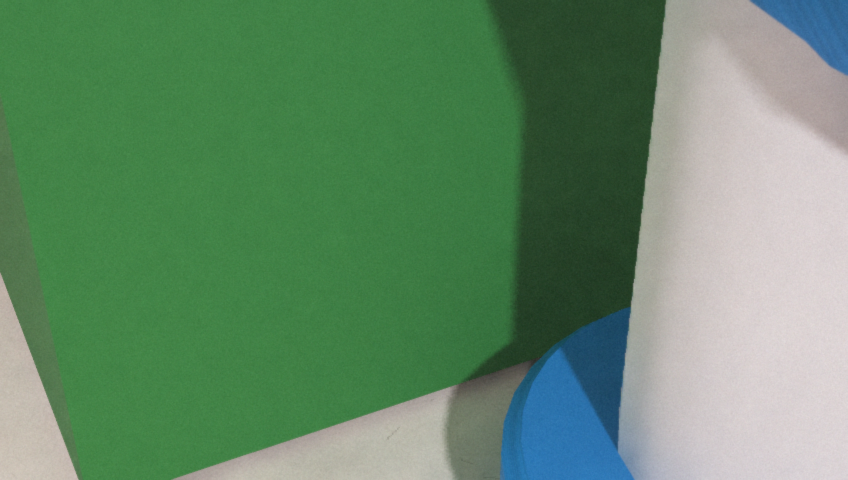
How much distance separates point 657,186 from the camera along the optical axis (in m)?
0.21

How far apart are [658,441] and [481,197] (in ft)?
0.27

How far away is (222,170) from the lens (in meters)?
0.26

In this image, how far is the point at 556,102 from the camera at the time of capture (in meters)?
0.29

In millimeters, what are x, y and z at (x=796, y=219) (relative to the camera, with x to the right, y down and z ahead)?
(57, -3, 190)

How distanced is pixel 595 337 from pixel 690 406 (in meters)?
0.06

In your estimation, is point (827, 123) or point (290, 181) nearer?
point (827, 123)

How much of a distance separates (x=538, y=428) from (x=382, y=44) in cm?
8.7

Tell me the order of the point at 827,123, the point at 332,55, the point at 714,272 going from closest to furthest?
the point at 827,123 → the point at 714,272 → the point at 332,55

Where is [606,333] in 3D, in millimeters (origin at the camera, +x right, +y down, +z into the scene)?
(42, 22, 287)

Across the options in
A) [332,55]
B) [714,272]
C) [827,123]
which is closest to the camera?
[827,123]

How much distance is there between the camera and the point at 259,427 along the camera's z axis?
297 millimetres

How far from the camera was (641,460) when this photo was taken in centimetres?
24.2

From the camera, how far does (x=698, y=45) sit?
0.19 m

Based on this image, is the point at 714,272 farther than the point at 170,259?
No

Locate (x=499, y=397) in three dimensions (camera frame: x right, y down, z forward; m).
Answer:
(0.020, 0.041, 0.321)

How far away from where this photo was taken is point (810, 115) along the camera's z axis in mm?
181

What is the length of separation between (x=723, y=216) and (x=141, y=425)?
0.15 m

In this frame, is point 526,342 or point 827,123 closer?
point 827,123

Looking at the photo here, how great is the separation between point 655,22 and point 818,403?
115 mm

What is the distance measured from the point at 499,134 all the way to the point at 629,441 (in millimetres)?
79

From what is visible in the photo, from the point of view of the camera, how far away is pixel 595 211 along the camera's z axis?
0.31m

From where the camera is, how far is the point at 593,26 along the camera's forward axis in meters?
0.28
